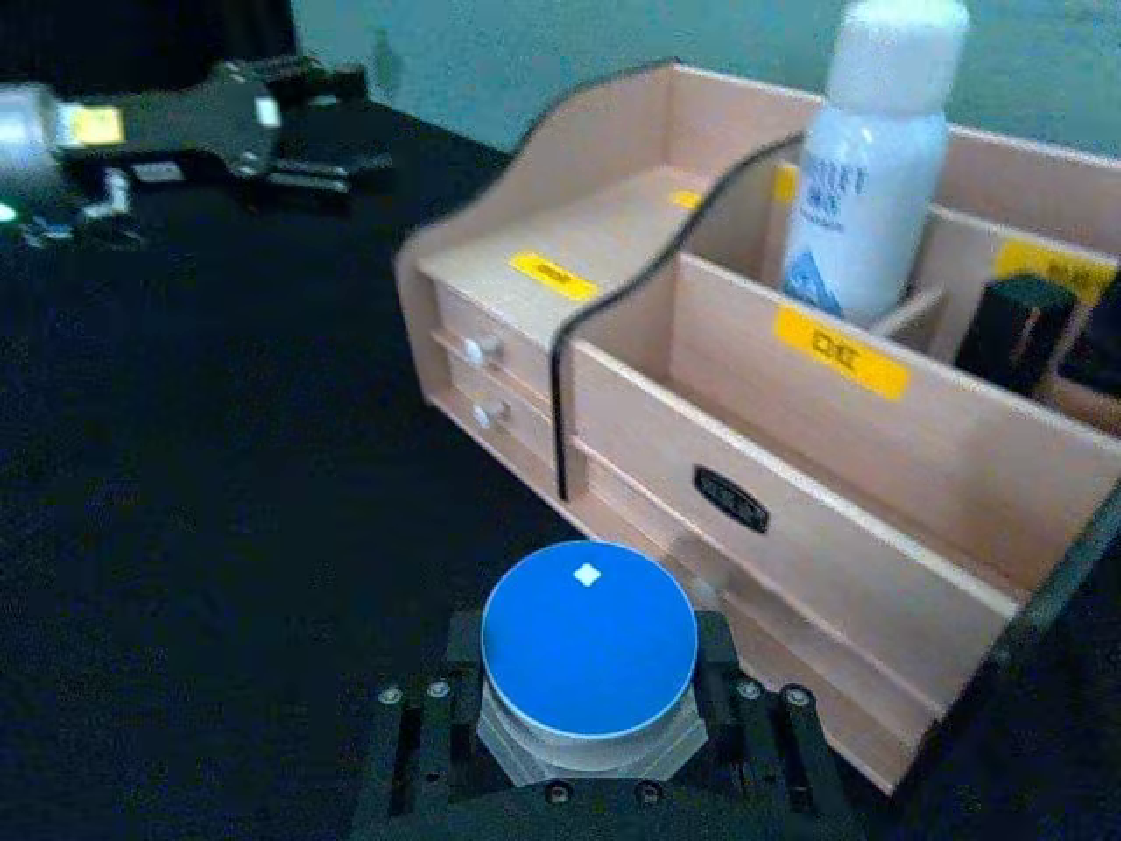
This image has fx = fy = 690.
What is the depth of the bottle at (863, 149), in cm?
21.2
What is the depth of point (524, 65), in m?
0.595
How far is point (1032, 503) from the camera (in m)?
0.202
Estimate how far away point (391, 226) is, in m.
0.550
